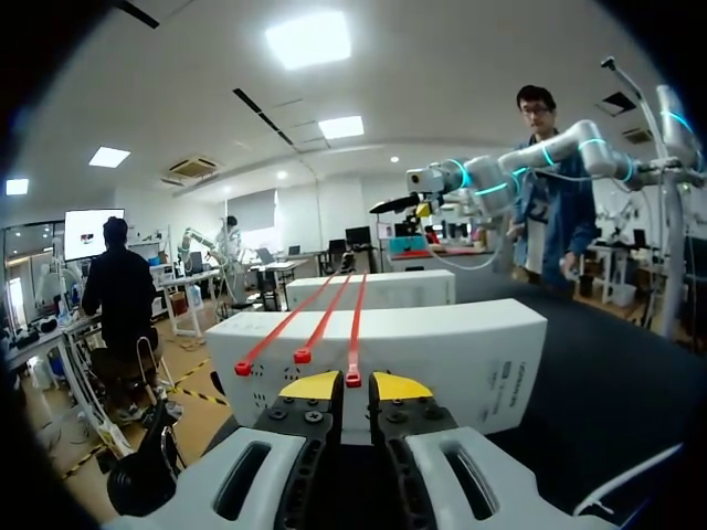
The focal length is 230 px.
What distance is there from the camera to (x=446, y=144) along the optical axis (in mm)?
3472

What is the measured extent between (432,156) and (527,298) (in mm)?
4452

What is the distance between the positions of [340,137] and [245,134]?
4.882ft

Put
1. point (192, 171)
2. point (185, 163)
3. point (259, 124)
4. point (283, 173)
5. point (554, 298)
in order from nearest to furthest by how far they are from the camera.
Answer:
point (554, 298), point (259, 124), point (185, 163), point (192, 171), point (283, 173)

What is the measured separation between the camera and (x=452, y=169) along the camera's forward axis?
583 millimetres

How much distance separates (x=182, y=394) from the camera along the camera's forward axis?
1210mm

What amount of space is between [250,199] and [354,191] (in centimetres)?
265.3

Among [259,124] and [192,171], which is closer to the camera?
[259,124]

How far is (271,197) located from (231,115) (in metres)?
3.29

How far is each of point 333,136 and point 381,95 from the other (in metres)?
1.17

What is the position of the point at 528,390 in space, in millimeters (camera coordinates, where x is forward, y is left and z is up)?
(137, -140, -97)

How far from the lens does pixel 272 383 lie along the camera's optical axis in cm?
16.4

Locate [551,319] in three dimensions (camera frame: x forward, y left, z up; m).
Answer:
(0.345, -0.387, -0.094)

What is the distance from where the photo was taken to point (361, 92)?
2.06 metres

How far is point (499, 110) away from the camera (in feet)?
7.34

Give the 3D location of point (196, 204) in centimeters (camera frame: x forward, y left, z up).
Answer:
(455.1, 399.0, 167.3)

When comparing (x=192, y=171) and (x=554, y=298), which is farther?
(x=192, y=171)

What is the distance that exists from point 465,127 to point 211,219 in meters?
6.01

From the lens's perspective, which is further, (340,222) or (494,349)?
(340,222)

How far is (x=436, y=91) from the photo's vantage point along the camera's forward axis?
201.0 centimetres

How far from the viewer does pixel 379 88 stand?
78.85 inches

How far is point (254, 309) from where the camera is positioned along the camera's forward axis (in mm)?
2415

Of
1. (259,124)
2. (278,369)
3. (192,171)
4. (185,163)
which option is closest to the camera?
(278,369)
